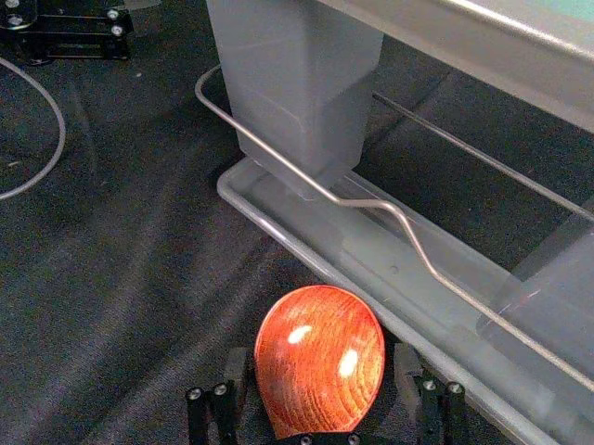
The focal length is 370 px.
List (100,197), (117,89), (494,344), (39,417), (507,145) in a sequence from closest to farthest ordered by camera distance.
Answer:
(494,344), (39,417), (100,197), (507,145), (117,89)

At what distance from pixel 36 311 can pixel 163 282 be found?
0.238 ft

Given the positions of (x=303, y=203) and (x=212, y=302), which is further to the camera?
(x=303, y=203)

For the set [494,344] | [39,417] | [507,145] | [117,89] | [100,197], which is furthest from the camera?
[117,89]

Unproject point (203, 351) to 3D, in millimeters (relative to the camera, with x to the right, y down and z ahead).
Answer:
(-49, 68, 192)

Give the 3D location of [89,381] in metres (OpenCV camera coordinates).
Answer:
(-0.107, 0.082, 0.187)

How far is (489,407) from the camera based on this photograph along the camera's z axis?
0.16m

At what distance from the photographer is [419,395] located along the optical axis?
0.418 ft

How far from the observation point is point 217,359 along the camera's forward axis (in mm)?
189

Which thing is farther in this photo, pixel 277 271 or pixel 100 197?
pixel 100 197

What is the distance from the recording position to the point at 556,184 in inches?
9.97

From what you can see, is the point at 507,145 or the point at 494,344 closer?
the point at 494,344

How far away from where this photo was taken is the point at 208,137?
26.5cm

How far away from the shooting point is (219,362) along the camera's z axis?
7.43 inches

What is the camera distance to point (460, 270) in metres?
0.20

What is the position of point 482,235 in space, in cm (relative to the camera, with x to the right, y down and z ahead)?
(11.5, 0.7, 22.6)

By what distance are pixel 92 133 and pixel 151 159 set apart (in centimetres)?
5.5

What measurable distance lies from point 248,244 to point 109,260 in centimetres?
8.4

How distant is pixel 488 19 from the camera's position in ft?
0.22

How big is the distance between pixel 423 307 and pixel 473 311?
0.03 meters

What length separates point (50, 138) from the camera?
26.6cm

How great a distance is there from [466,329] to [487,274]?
0.04m

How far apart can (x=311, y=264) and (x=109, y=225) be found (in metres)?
0.13
